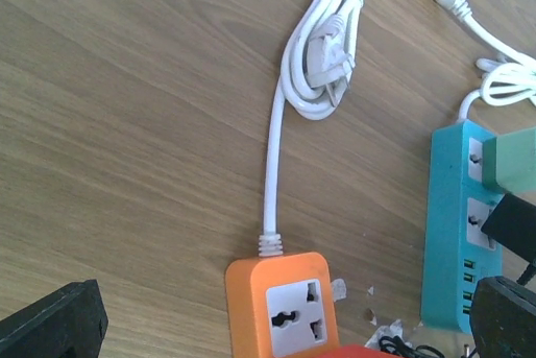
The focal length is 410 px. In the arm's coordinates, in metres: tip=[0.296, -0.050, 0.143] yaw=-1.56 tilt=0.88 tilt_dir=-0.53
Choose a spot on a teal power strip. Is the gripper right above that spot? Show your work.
Teal power strip: pixel (460, 256)
Spot straight below the gripper: (148, 290)
Error right in the image ≈ 0.203 m
Error up in the image ≈ 0.017 m
Image right, in the arm's axes = (cos(yaw), sin(yaw)) = (cos(-1.56), sin(-1.56)) = (0.011, -1.000)
Image up, in the arm's axes = (-sin(yaw), cos(yaw)) = (1.000, 0.011)
Move = error right · image right + error up · image up = 0.203 · (0.011, -1.000) + 0.017 · (1.000, 0.011) = (0.019, -0.203) m
New position = tip + move = (0.296, -0.050) + (0.019, -0.203) = (0.315, -0.253) m
Distance to move = √(0.019² + (-0.203)²) = 0.204 m
Lined up (within 0.02 m)? 0.204 ≥ 0.02, so no
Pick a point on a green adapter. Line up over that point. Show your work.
Green adapter: pixel (520, 160)
Spot straight below the gripper: (148, 290)
Error right in the image ≈ 0.237 m
Error up in the image ≈ 0.082 m
Image right, in the arm's axes = (cos(yaw), sin(yaw)) = (cos(-1.56), sin(-1.56)) = (0.011, -1.000)
Image up, in the arm's axes = (-sin(yaw), cos(yaw)) = (1.000, 0.011)
Move = error right · image right + error up · image up = 0.237 · (0.011, -1.000) + 0.082 · (1.000, 0.011) = (0.085, -0.236) m
New position = tip + move = (0.296, -0.050) + (0.085, -0.236) = (0.381, -0.286) m
Distance to move = √(0.085² + (-0.236)²) = 0.251 m
Lined up to begin with (within 0.02 m)? 0.251 ≥ 0.02, so no
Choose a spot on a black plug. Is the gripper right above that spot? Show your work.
Black plug: pixel (528, 230)
Spot straight below the gripper: (148, 290)
Error right in the image ≈ 0.224 m
Error up in the image ≈ 0.032 m
Image right, in the arm's axes = (cos(yaw), sin(yaw)) = (cos(-1.56), sin(-1.56)) = (0.011, -1.000)
Image up, in the arm's axes = (-sin(yaw), cos(yaw)) = (1.000, 0.011)
Move = error right · image right + error up · image up = 0.224 · (0.011, -1.000) + 0.032 · (1.000, 0.011) = (0.034, -0.224) m
New position = tip + move = (0.296, -0.050) + (0.034, -0.224) = (0.330, -0.274) m
Distance to move = √(0.034² + (-0.224)²) = 0.227 m
Lined up (within 0.02 m)? 0.227 ≥ 0.02, so no
